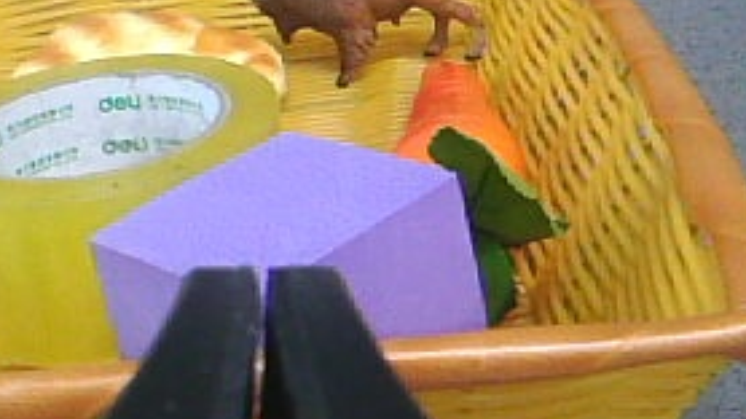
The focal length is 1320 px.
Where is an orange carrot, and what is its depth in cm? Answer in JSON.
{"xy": [457, 100], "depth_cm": 37.3}
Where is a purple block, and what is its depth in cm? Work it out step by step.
Location: (301, 200)
Endpoints: (95, 254), (467, 226)
Size in pixels = √((467 − 95)² + (254 − 226)²) = 373 px
Real size ≈ 7.8 cm
Depth = focal length × real size ÷ size in pixels = 1320 × 7.8 ÷ 373 = 27.6 cm
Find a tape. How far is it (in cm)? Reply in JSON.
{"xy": [38, 159], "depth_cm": 41.3}
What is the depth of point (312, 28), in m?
0.512
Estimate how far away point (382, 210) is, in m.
0.261
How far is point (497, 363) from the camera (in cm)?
21.4
